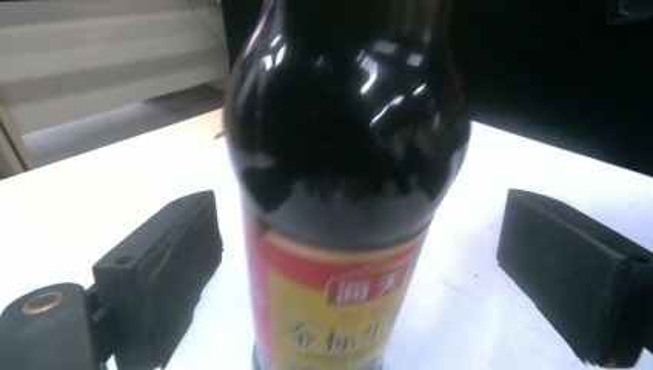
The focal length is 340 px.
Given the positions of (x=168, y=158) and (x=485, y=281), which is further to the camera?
(x=168, y=158)

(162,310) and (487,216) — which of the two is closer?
(162,310)

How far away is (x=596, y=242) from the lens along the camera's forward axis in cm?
6.6

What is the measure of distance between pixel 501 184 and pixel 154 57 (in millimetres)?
1486

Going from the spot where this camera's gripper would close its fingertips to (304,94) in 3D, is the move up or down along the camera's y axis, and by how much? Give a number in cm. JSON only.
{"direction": "up", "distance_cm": 2.6}

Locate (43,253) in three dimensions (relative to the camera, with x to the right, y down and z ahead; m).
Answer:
(-0.200, 0.048, 0.235)

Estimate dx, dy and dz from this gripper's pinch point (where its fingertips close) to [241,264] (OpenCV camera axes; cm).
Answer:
(-7.2, 5.0, 12.8)

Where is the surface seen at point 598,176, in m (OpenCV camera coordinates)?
(0.317, -0.010, 0.387)

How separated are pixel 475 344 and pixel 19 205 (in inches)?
15.06

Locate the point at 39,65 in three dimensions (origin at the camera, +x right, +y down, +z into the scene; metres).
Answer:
(-0.950, -0.396, 1.096)

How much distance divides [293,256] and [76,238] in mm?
241

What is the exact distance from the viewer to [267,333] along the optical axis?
11.8 cm

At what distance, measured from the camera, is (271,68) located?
7.0cm

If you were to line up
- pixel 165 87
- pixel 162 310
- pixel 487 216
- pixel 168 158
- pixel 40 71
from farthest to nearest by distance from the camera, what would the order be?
pixel 165 87 > pixel 40 71 > pixel 168 158 > pixel 487 216 > pixel 162 310

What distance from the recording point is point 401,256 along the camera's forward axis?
0.091 m

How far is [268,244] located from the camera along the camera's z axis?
0.091 m

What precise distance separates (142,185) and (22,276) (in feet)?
0.356

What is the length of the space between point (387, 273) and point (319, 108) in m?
0.051

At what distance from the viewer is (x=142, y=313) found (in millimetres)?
62

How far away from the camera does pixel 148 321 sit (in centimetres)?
6.3

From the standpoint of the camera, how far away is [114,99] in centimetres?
134.2

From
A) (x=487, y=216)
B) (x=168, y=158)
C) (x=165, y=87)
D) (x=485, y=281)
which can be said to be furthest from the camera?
(x=165, y=87)

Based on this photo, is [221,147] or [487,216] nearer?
[487,216]

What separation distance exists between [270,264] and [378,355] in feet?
0.215

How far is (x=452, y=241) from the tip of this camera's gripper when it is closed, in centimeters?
19.4

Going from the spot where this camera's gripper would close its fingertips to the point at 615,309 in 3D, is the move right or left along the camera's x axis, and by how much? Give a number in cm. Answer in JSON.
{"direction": "right", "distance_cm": 4.5}

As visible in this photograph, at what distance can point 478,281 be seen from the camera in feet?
0.806
